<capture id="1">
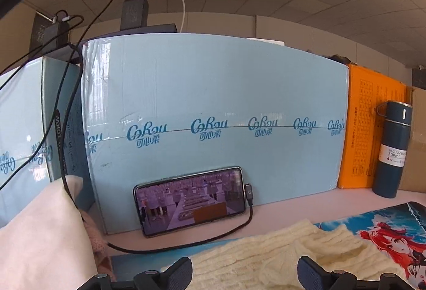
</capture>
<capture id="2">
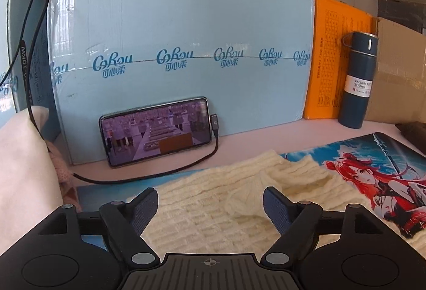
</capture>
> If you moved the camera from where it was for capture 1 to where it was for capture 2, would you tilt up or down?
down
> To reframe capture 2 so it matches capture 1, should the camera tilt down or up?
up
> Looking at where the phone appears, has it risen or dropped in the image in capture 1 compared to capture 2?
dropped
